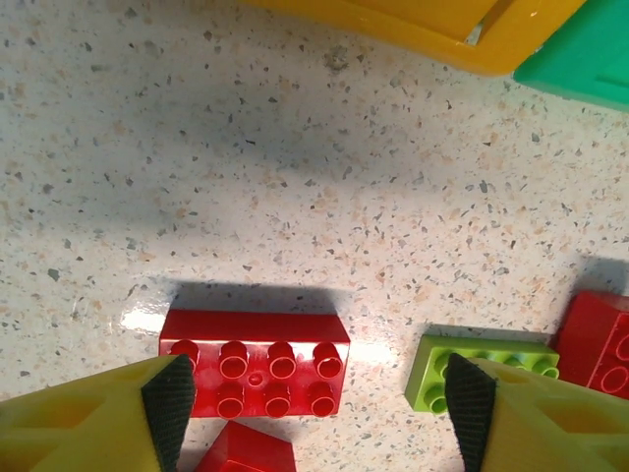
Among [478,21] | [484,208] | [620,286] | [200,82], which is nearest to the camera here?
[478,21]

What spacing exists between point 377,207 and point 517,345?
9.3 centimetres

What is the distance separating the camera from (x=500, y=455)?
7.1cm

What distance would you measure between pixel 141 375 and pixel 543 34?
0.394 ft

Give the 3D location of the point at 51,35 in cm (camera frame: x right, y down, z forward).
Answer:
(-7.4, -5.6, 10.7)

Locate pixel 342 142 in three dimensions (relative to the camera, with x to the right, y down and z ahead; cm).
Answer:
(1.0, -3.2, 13.1)

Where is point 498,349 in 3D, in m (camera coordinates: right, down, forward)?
(0.078, 0.048, 0.161)

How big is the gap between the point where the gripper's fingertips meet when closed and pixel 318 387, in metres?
0.047

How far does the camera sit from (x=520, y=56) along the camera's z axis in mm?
98

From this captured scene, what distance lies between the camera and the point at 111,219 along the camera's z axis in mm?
124

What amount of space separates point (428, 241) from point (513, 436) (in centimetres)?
8.9

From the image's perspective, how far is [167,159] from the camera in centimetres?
12.2

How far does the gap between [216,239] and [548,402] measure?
10.4 cm

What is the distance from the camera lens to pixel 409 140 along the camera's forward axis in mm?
135

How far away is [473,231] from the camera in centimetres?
15.1

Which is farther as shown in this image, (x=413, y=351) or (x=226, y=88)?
(x=413, y=351)

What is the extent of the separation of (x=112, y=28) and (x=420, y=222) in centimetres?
11.8

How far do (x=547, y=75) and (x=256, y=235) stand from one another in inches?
3.89

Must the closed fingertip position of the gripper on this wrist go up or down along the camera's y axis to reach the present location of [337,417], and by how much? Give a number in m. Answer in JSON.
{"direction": "down", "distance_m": 0.045}

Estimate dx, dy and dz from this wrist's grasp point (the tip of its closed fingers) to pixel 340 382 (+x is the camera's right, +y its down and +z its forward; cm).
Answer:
(0.8, 1.8, 4.3)

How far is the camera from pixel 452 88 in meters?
0.132

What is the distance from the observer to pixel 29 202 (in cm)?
11.8

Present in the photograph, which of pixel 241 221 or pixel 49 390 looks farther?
pixel 241 221

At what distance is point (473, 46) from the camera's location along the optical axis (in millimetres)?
97

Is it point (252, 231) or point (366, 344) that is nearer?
point (252, 231)

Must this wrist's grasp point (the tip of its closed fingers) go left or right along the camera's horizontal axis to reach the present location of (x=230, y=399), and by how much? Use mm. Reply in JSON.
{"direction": "left", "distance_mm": 29}

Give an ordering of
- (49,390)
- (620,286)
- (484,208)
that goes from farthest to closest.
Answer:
(620,286), (484,208), (49,390)
